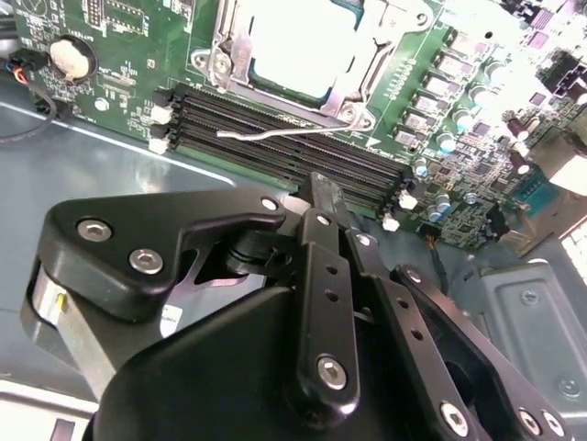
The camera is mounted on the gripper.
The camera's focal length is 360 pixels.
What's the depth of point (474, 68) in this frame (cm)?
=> 18cm.
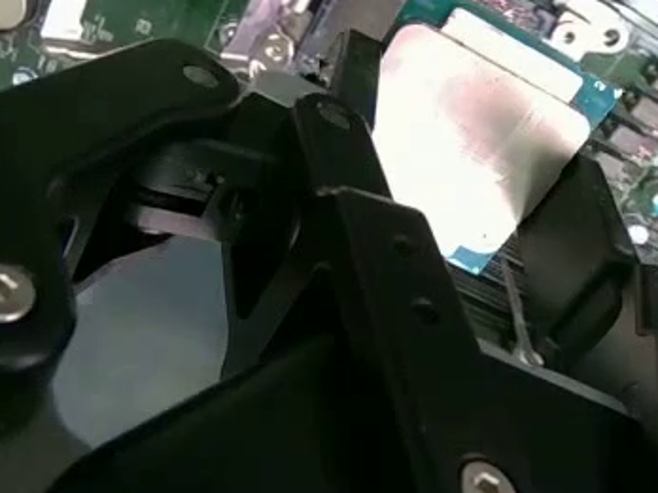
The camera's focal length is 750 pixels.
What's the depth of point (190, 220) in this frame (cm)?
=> 11cm.
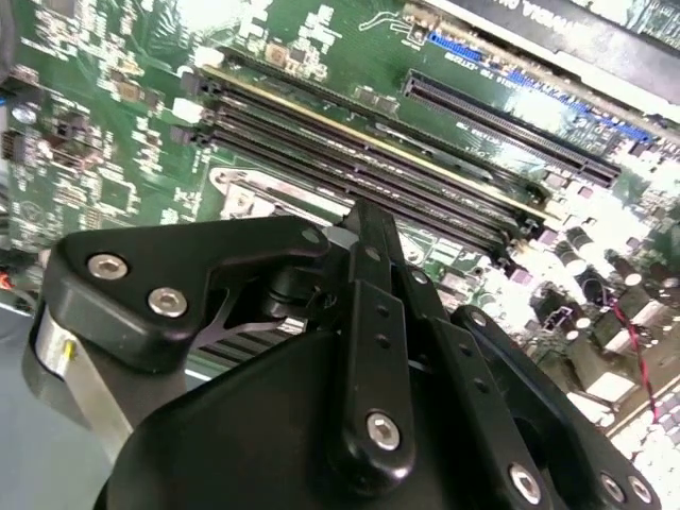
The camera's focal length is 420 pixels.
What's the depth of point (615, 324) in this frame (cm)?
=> 20cm.
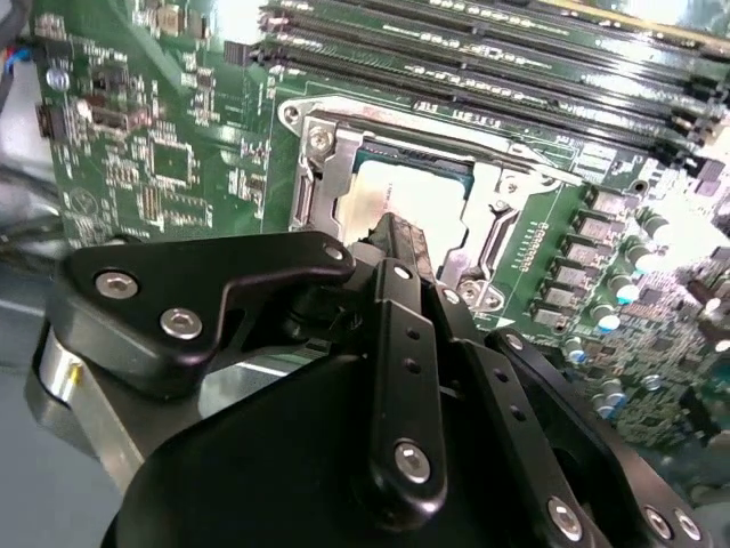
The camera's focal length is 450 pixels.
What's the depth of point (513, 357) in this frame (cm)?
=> 12cm.
